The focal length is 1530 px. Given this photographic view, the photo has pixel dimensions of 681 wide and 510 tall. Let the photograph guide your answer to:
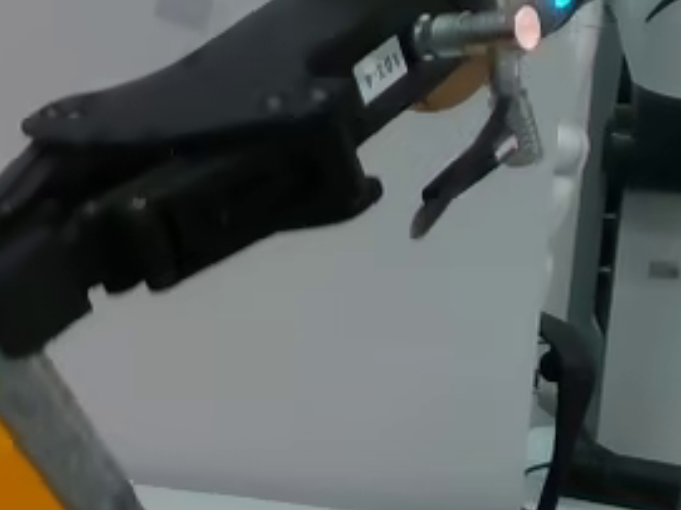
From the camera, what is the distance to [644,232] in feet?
8.288

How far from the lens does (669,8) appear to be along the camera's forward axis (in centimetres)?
230.2

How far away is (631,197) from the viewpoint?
2.517m

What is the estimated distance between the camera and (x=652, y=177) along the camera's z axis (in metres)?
2.445

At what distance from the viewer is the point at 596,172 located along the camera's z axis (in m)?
2.562

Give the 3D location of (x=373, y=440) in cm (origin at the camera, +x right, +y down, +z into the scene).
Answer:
(1.8, 10.2, 83.3)

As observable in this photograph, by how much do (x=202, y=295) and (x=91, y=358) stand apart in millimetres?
74

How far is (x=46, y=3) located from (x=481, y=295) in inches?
11.05

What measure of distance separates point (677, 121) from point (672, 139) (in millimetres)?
31

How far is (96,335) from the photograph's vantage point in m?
0.844

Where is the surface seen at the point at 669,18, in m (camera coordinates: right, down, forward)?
(0.487, -0.350, 2.310)

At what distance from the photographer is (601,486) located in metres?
2.536

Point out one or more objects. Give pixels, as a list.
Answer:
- knife [6, 398]

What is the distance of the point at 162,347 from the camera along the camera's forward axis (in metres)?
0.840

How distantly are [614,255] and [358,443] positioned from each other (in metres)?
1.769
